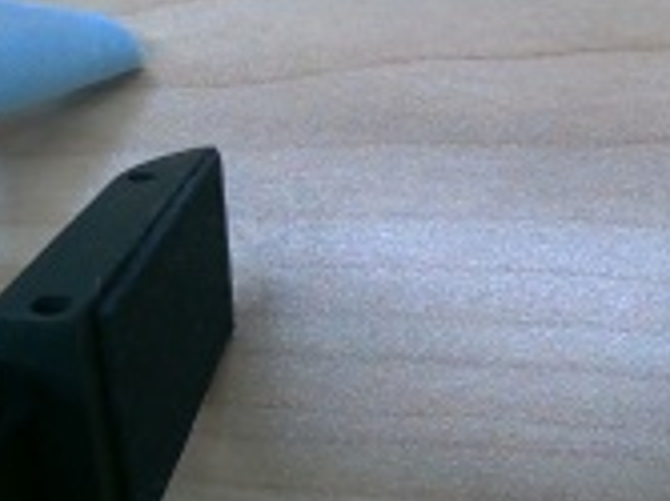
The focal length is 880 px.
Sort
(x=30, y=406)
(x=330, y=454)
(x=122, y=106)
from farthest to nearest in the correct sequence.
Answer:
(x=122, y=106) > (x=330, y=454) > (x=30, y=406)

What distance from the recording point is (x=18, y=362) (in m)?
0.066

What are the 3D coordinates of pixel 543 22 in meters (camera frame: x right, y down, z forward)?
(0.030, -0.033, 0.120)

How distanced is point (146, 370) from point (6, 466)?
0.012 metres

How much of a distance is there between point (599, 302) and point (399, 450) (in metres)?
0.030

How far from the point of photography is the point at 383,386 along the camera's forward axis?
103 millimetres

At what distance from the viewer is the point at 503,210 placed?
110 millimetres

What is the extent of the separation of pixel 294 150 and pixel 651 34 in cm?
5.3

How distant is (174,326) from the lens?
3.12 inches

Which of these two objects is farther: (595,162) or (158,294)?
(595,162)

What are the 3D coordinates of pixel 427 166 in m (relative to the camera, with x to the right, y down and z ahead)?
(0.012, -0.011, 0.113)

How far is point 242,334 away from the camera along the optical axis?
10.7cm

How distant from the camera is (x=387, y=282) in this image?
0.108m

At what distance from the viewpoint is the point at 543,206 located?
0.109 meters

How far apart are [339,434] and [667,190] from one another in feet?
0.168

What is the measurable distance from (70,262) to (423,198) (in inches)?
2.04

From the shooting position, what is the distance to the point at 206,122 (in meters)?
0.120

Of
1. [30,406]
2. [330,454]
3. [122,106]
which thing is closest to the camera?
[30,406]

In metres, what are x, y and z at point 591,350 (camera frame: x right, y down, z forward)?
(0.030, 0.012, 0.101)

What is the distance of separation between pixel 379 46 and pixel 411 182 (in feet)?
0.073

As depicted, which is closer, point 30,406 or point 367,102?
point 30,406

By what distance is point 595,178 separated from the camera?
4.33 inches

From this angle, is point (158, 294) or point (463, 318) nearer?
point (158, 294)
